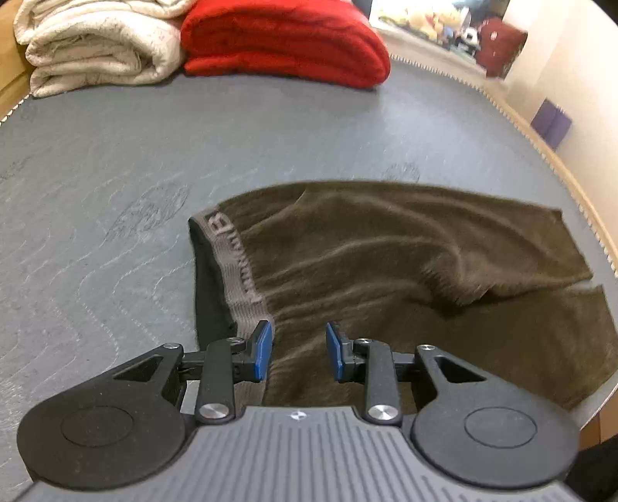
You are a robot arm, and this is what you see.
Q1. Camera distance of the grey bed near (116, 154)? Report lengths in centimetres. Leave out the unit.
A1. 40.4

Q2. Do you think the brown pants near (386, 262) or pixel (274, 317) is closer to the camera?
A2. pixel (274, 317)

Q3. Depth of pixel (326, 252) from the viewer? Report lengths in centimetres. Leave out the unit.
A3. 33.9

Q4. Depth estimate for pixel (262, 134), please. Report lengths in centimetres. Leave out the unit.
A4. 49.1

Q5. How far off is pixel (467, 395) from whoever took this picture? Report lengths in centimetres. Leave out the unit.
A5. 6.2

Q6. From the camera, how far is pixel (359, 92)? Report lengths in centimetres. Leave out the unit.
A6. 70.0

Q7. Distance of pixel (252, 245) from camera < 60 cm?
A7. yes

